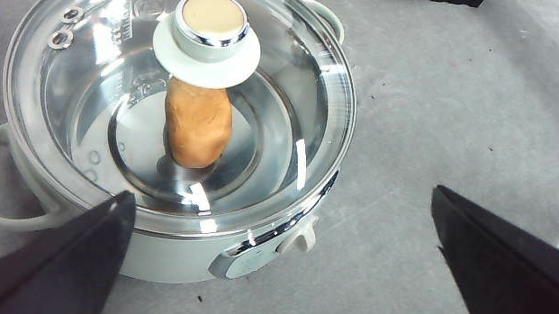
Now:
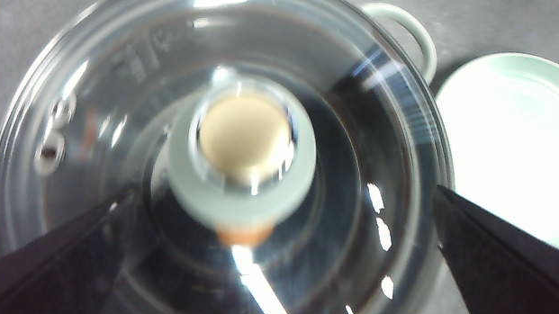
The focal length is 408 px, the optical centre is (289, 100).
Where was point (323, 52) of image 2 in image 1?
[264, 28]
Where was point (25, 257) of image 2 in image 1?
on the gripper
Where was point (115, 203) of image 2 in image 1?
on the gripper
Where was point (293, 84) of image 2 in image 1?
hidden
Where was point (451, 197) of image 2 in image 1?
on the gripper
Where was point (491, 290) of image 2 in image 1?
on the gripper
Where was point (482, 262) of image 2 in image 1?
on the gripper
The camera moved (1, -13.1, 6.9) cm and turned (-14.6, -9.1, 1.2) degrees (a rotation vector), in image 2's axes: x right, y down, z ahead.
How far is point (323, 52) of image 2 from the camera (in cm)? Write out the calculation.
Match in image 1: (264, 28)
Lens distortion: small
With the camera's turn undone = (264, 28) rotated by (14.6, 9.1, -1.2) degrees = (327, -88)
Parallax in y = -88 − 52 = -140 px
Pixels from centre = -88 − 100 = -188 px
Depth = (focal length × move down − pixels from centre × move ahead) / parallax = (408 × (-13.1) − (-188) × 6.9) / (-140) = (-5344.8 − (-1297.2)) / (-140) = -4047.6 / (-140) = 28.9 cm
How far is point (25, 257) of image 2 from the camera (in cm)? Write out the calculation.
Match in image 1: it moves with the camera, so can't triangulate
Depth ≈ 8.5 cm
